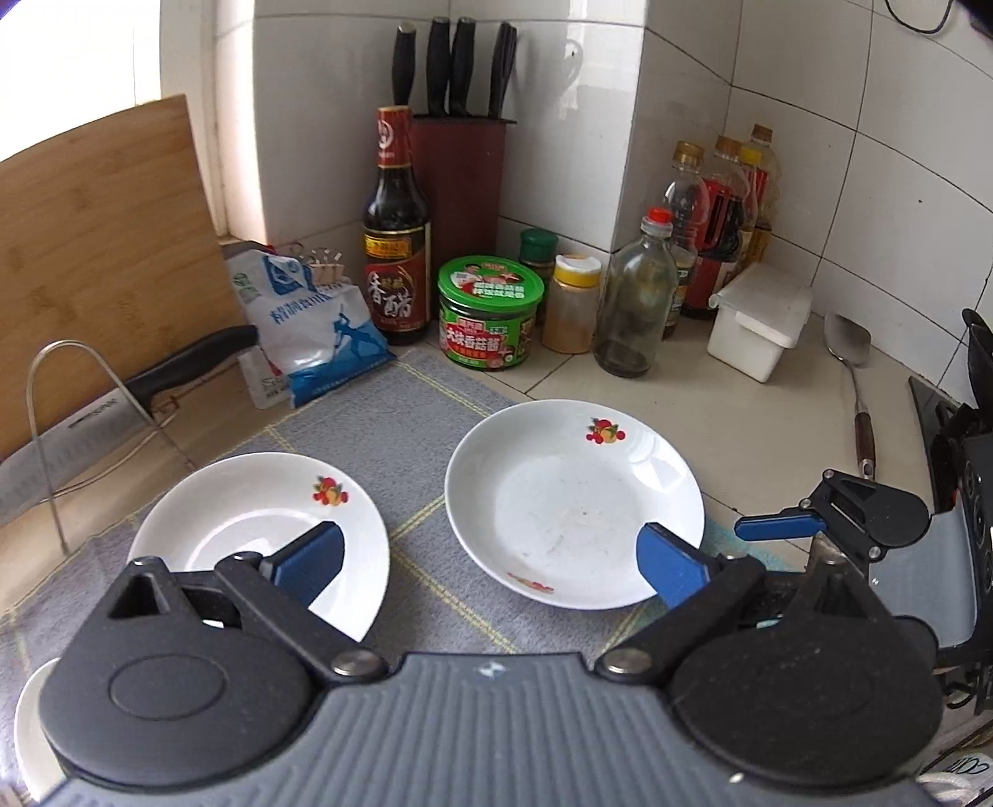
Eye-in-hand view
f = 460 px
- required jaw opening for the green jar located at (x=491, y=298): 3.6 in
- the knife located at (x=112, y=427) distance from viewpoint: 10.7 in
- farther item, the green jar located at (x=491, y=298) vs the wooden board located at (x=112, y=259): The green jar
